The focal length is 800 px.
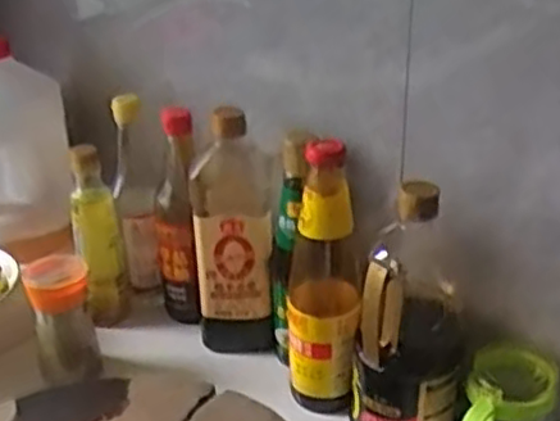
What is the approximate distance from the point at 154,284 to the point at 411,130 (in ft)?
1.337

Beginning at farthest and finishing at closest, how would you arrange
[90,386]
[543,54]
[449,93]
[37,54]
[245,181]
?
[37,54]
[245,181]
[90,386]
[449,93]
[543,54]

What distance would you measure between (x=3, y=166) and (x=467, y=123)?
558 mm

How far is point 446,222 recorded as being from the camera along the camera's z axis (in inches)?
28.75

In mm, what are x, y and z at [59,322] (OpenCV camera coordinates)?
(-218, 113, 822)

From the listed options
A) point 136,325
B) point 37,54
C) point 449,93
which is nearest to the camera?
point 449,93

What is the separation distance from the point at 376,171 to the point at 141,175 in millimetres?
304

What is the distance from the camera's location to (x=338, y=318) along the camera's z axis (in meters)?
0.747

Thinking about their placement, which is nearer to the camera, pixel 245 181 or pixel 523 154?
pixel 523 154

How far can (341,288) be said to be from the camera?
0.754 metres

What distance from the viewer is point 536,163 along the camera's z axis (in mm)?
663

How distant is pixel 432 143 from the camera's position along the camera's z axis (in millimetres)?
721

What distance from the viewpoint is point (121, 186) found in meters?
0.948

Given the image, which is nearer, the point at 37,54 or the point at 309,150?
the point at 309,150

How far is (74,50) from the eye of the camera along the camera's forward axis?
111.5 cm

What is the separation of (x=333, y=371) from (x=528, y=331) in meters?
0.191

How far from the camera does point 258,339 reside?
0.909 m

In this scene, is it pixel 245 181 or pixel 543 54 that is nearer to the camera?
pixel 543 54

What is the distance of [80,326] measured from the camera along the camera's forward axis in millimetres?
831

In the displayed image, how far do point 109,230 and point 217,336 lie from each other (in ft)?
0.547

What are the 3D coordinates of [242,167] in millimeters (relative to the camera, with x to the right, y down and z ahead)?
(-37, -44, 845)

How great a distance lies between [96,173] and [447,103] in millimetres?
393

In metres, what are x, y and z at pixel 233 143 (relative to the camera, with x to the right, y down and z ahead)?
(-0.045, -0.067, 0.824)
